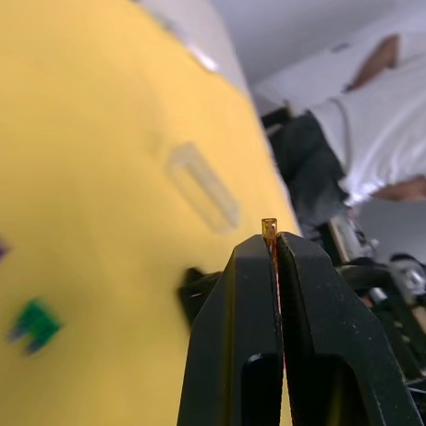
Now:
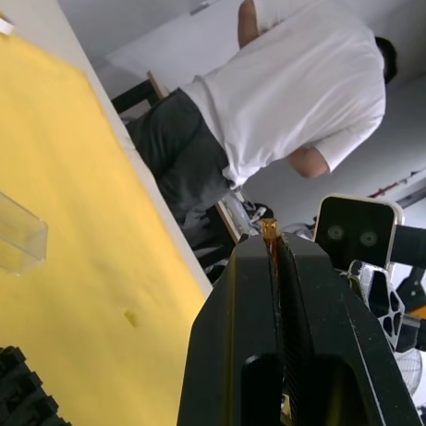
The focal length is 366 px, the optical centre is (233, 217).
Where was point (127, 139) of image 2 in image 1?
[271, 154]
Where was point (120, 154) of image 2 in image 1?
[267, 169]
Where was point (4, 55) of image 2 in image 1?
[208, 87]
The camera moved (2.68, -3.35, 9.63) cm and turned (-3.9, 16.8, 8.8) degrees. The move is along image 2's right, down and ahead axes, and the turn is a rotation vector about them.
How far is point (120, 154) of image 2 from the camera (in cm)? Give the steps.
Same point in image 1: (267, 169)
Lens distortion: small
Without the rotation = (267, 169) rotated by (3.9, -16.8, -8.8) degrees = (149, 146)
Disparity in x = 149 - 120 = 29 px
Pixels from centre = 149 - 233 = -84 px
Depth = (focal length * move right - pixels from centre * move ahead) / disparity = (366 * 2.68 - (-84) * 9.63) / 29 = (980.88 - (-808.92)) / 29 = 1789.8 / 29 = 61.7 cm
